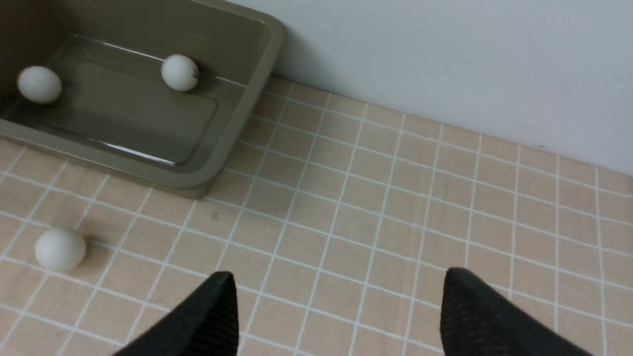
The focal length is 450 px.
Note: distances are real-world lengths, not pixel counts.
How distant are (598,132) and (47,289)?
1.944 feet

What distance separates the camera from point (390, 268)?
17.95 inches

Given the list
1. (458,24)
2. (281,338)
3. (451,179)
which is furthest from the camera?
(451,179)

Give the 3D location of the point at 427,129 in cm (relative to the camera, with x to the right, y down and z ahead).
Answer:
(12.5, -7.0, 55.1)

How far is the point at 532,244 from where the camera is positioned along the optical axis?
488mm

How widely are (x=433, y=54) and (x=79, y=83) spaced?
1.327ft

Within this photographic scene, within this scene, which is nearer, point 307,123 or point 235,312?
point 235,312

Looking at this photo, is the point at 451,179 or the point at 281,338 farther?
the point at 451,179

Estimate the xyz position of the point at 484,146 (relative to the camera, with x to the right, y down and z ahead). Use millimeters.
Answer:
(193, -49, 548)

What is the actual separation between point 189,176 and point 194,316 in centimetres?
30.5

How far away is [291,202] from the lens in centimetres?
48.1

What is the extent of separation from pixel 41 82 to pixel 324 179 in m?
0.318

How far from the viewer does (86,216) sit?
449 millimetres

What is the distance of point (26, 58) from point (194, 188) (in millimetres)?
297

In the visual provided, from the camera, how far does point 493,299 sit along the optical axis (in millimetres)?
96

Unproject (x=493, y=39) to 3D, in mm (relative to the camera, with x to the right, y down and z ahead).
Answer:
(167, -146, 449)

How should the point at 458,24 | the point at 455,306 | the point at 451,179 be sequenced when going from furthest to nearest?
the point at 451,179 > the point at 458,24 > the point at 455,306

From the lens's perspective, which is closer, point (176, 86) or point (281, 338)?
point (281, 338)

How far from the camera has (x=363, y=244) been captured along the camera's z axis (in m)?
0.466

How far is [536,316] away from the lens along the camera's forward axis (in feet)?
1.468

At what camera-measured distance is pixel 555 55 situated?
1.459 ft

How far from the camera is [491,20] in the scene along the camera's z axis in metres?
0.431

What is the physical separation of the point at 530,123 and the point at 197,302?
516mm
